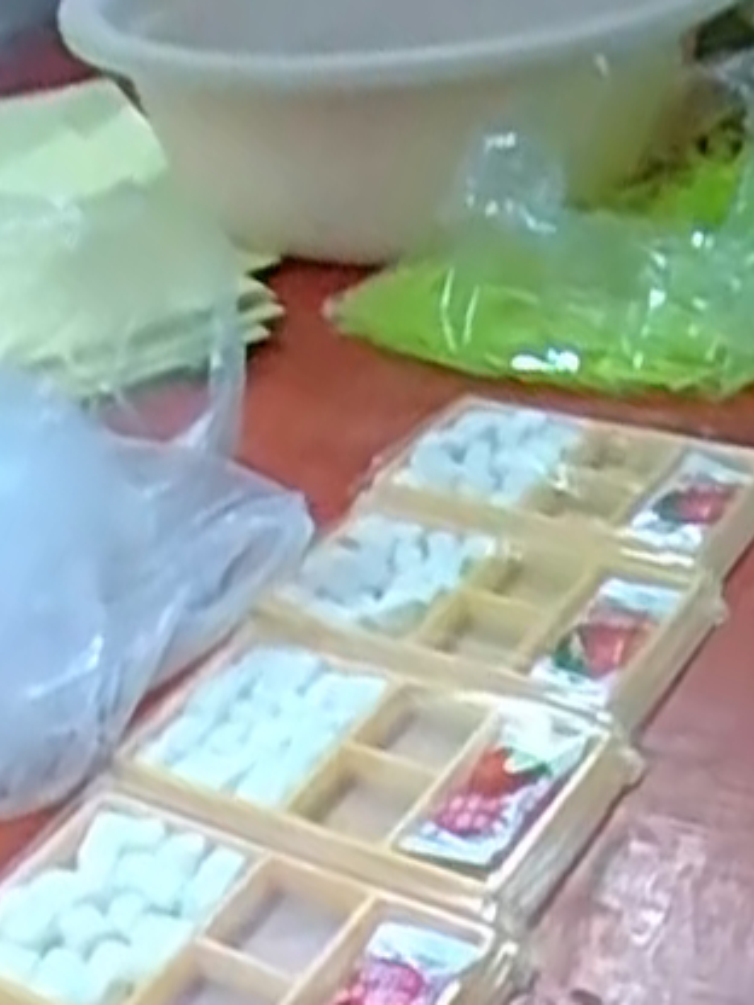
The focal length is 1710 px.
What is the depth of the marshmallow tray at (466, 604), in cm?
54.0
